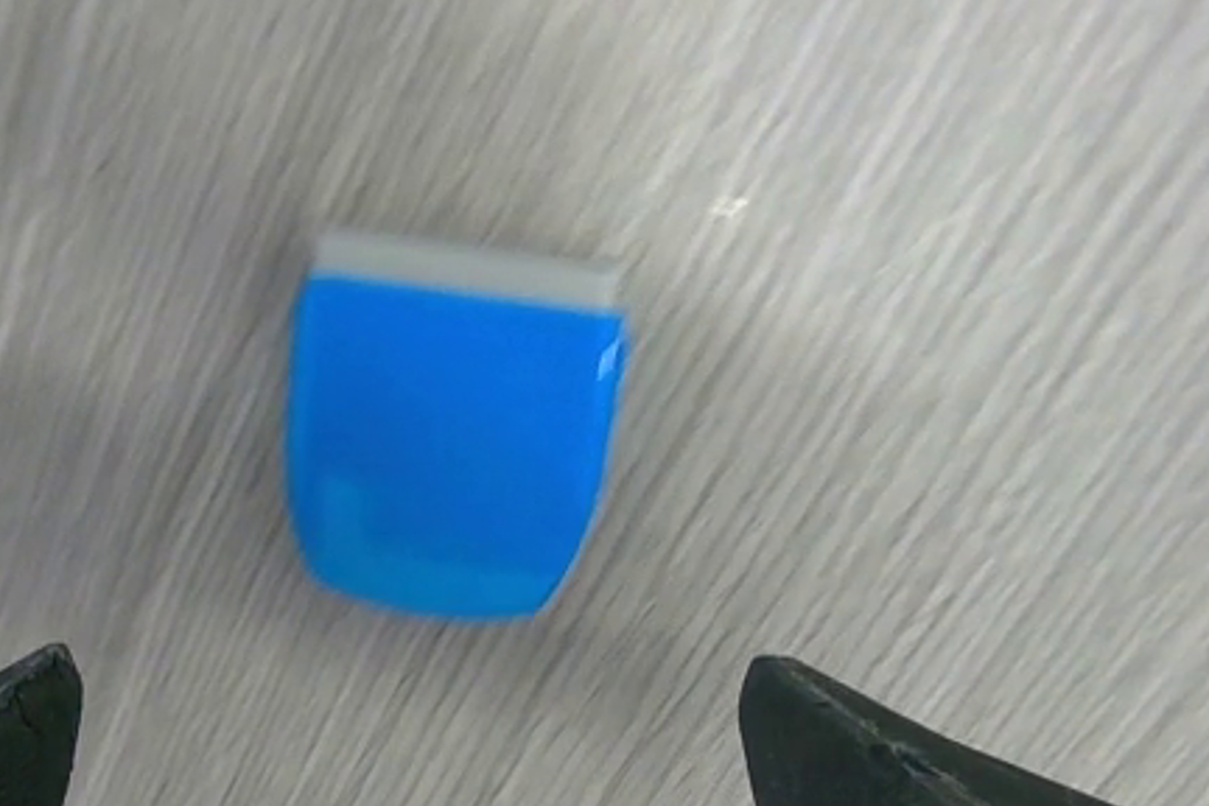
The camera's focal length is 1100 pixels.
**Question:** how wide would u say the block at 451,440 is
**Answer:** About 42 millimeters

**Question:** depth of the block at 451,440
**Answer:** About 142 millimeters

